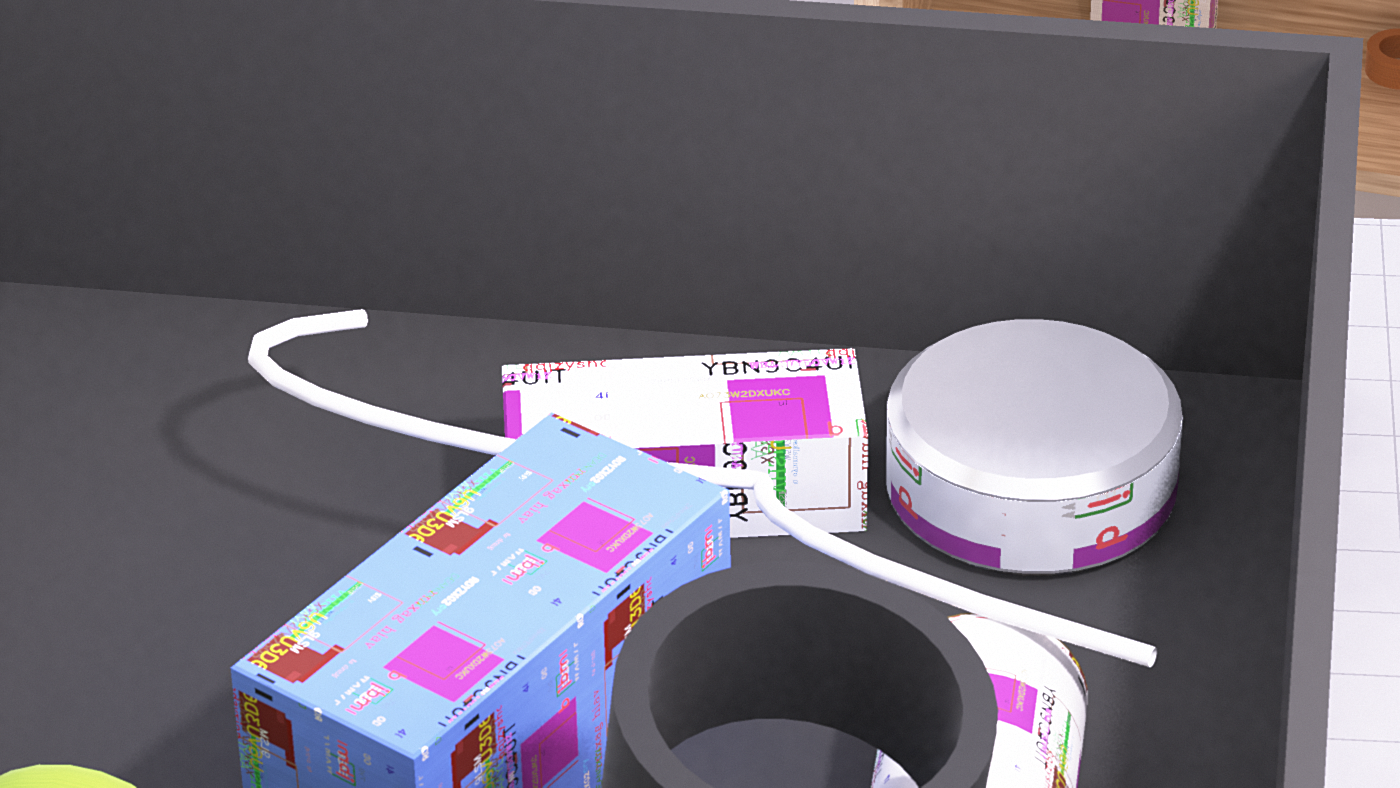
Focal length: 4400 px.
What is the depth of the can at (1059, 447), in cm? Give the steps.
Actual span: about 8.3 cm
Endpoints: (887, 444), (1179, 450)
Apparent span = sqrt((1179 - 887)^2 + (450 - 444)^2) = 292 px
Distance from the camera = focal length * actual span / apparent span = 4400 * 8.3 / 292 = 125.1 cm
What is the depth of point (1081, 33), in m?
1.273
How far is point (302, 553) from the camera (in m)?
1.272
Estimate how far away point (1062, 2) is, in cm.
310.8
